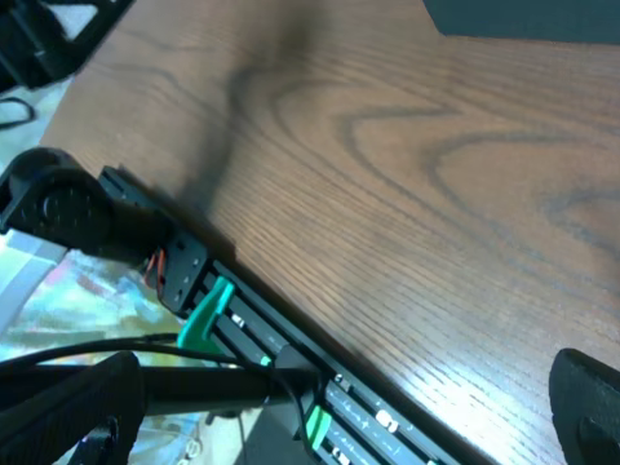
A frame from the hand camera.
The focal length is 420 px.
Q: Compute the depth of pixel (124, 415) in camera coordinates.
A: Depth: 92 millimetres.
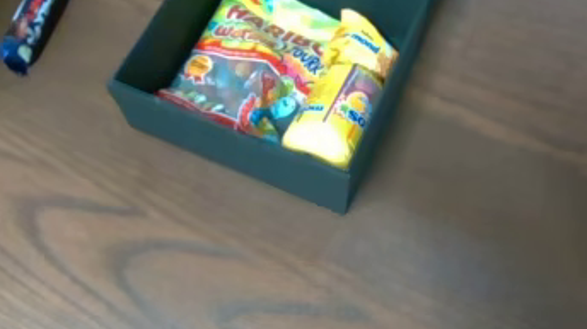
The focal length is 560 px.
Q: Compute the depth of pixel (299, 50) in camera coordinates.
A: Depth: 487 millimetres.
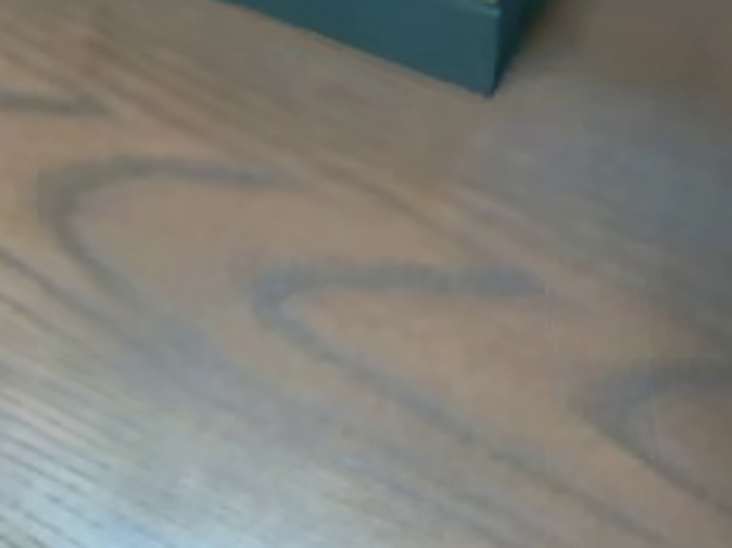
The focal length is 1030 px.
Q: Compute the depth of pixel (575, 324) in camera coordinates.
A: Depth: 400 millimetres.
